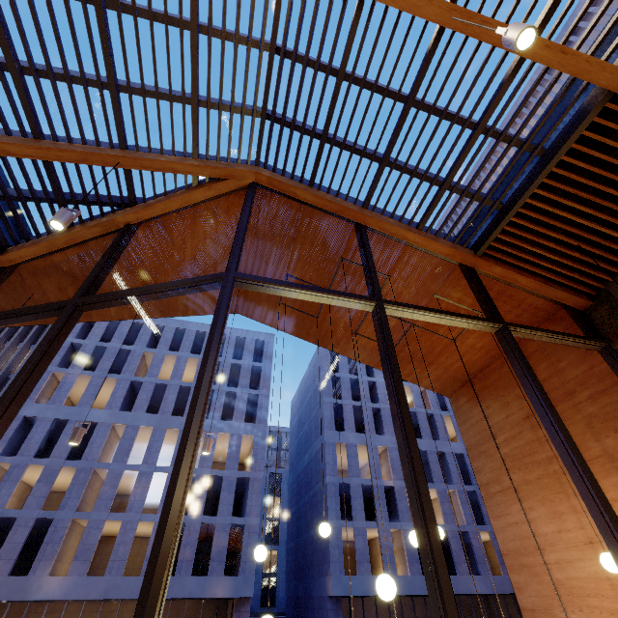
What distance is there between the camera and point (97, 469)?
22.2m

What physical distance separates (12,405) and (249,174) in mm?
4523

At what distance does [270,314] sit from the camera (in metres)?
8.23

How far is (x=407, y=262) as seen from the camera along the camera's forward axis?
611 cm

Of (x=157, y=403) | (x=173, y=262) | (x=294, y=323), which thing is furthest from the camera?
(x=157, y=403)

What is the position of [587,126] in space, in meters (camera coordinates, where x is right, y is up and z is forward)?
(3.68, 2.40, 4.08)

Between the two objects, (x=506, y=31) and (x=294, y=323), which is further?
(x=294, y=323)

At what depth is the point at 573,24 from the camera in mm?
3498

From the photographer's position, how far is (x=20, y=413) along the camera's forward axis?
2286 cm

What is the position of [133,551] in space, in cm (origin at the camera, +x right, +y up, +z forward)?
(-1433, -1986, 2527)

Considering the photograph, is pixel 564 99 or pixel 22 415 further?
pixel 22 415

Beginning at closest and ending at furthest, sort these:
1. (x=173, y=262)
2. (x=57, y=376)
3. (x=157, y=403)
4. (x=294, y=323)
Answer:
1. (x=173, y=262)
2. (x=294, y=323)
3. (x=57, y=376)
4. (x=157, y=403)

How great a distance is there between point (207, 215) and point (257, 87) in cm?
243

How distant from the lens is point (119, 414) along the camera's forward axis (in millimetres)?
24500

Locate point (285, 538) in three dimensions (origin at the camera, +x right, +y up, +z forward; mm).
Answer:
(-3268, -31682, 42688)

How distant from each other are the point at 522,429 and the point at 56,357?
32.6 m

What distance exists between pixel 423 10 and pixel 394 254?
3475 mm

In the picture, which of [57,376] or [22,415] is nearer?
[22,415]

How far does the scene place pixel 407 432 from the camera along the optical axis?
3.01 m

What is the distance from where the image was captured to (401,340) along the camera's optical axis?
7535 mm

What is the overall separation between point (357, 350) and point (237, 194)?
4.37 metres

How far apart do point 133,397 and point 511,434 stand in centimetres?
3005

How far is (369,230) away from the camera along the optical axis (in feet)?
19.2
